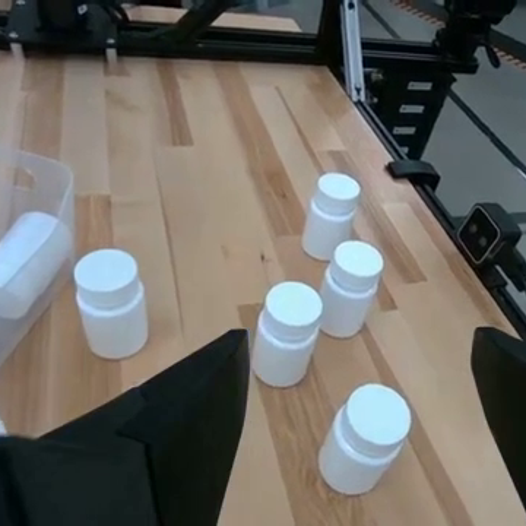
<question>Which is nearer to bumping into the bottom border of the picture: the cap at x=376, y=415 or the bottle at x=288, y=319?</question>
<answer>The cap</answer>
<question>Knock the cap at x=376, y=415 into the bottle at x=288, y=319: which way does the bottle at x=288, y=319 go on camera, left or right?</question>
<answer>Left</answer>
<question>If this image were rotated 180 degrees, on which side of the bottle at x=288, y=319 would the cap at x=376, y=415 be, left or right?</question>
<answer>Left</answer>
